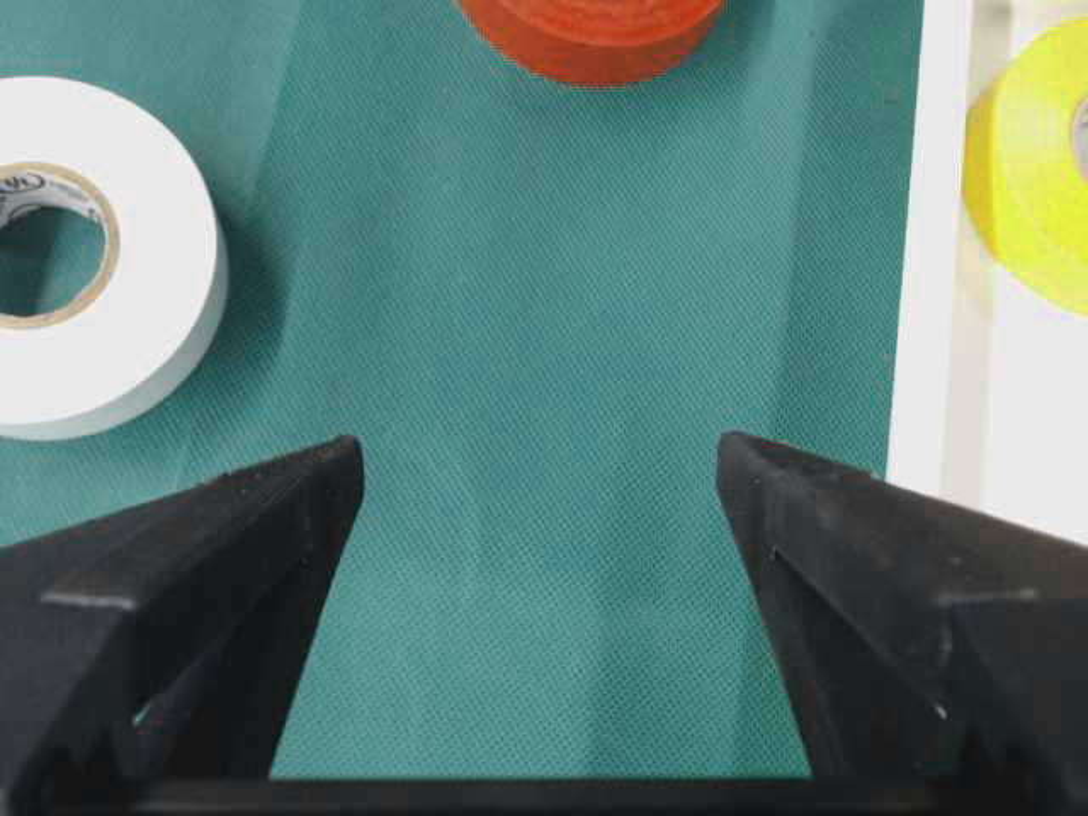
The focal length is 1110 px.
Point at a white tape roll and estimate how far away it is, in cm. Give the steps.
Pixel: (92, 364)
Opposite edges: (113, 94), (113, 425)
Span in the image = 425 - 94 = 331 px
Actual span ≈ 7.2 cm
Distance = focal length × actual span / span in the image = 1110 × 7.2 / 331 = 24.1 cm
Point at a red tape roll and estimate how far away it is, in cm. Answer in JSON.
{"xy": [572, 41], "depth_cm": 25.5}
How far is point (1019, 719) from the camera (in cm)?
7.7
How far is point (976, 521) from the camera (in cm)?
10.7
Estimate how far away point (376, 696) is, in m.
0.238
